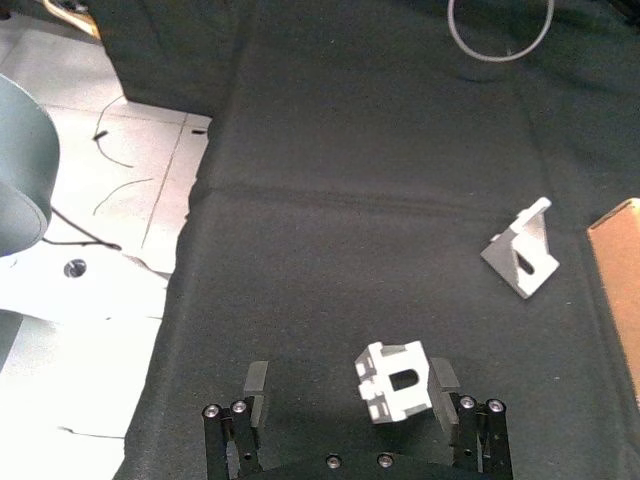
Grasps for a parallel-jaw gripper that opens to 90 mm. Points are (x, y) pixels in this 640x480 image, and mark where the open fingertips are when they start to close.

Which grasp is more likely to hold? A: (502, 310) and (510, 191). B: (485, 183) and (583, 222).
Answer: A

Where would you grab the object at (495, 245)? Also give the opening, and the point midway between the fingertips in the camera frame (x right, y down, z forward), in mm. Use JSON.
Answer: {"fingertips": [[479, 282], [544, 216]], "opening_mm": 76, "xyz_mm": [125, 4, 252]}

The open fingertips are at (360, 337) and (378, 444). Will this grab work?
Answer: Yes

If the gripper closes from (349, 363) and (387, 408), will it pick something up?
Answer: No

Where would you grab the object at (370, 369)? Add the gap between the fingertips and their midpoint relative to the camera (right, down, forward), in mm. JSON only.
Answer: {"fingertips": [[342, 397], [394, 379]], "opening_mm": 29, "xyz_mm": [26, 76, 203]}

